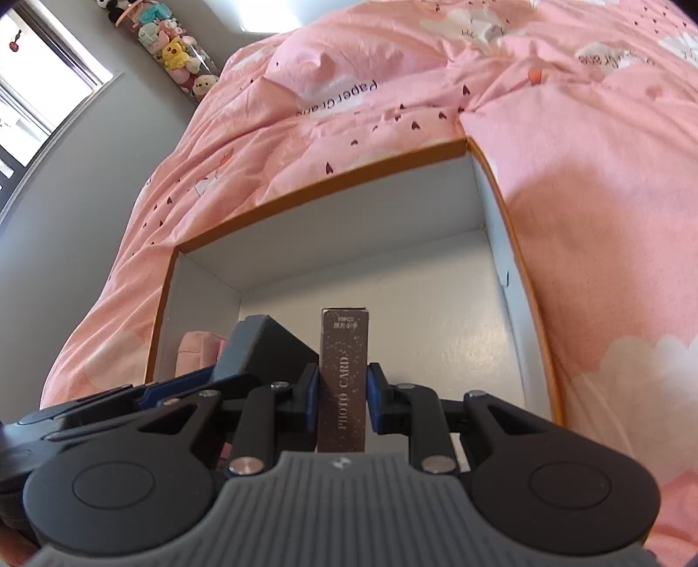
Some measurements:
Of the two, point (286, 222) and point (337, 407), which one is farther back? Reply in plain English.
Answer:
Point (286, 222), it's more distant.
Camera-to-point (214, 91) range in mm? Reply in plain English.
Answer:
It's about 804mm away.
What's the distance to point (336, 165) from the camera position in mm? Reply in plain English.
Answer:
Roughly 371mm.
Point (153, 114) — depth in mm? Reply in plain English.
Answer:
Roughly 1473mm.
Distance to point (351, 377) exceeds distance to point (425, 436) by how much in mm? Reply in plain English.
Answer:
Roughly 71mm farther from the camera.
